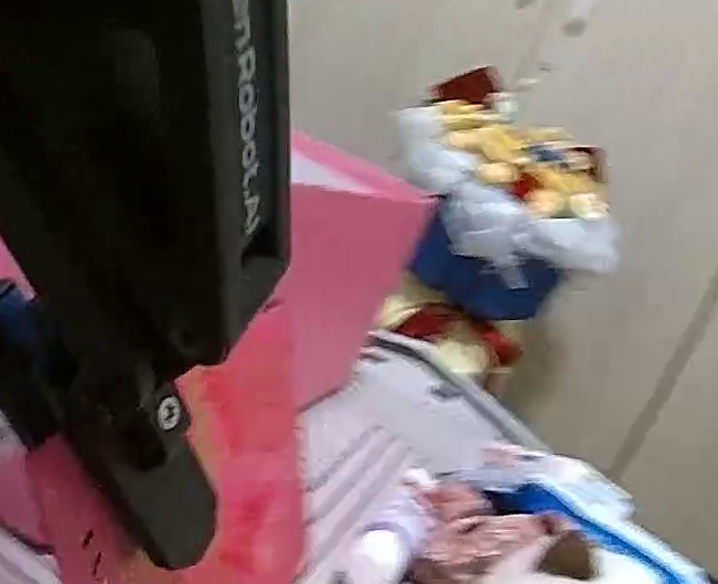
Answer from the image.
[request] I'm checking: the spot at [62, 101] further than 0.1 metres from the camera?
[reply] no
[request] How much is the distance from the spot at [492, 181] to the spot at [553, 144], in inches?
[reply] 5.0 inches
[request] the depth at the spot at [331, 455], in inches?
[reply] 14.9 inches
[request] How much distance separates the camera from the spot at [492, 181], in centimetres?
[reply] 82.6 centimetres
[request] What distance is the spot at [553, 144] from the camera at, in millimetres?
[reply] 903 millimetres
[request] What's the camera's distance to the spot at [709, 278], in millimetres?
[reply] 1051 millimetres
